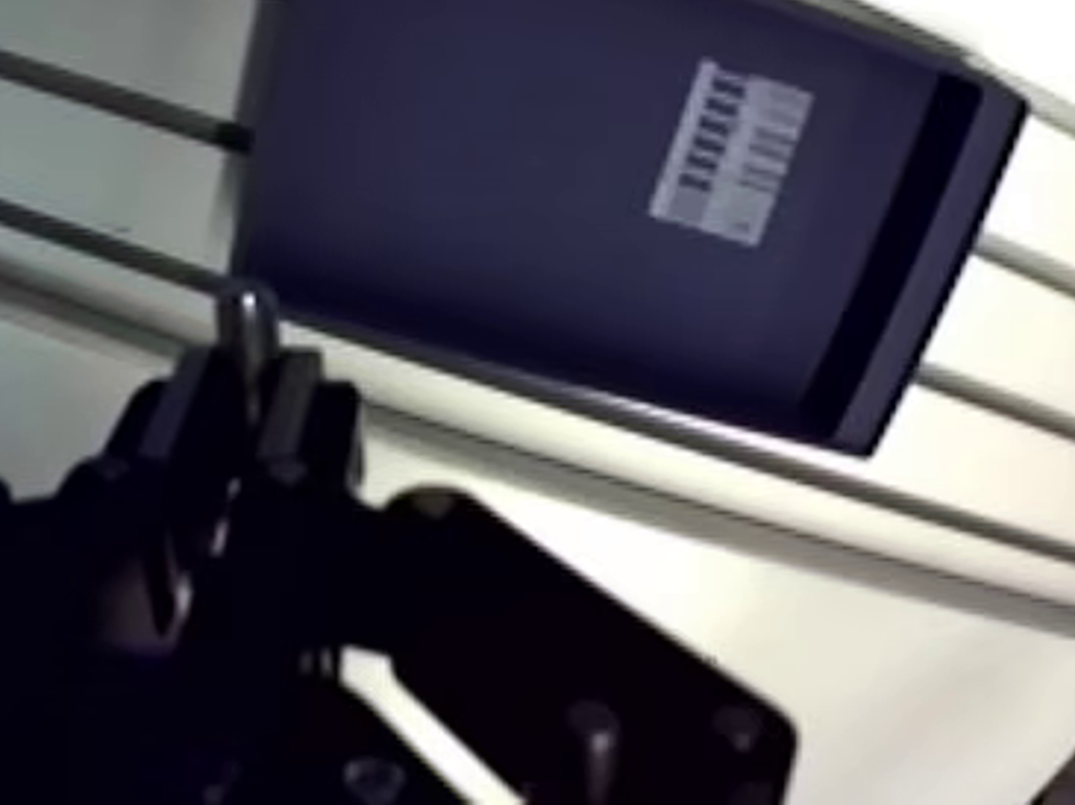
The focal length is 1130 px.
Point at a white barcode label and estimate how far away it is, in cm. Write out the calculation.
Location: (744, 116)
Edge pixels: (704, 231), (757, 78)
Size in the image = √((757 - 704)² + (231 - 78)²) = 162 px
Actual size ≈ 4.9 cm
Depth = focal length × actual size / size in the image = 1130 × 4.9 / 162 = 34.2 cm
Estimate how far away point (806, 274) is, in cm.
34.1
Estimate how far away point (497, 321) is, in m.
0.352
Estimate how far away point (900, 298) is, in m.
0.320
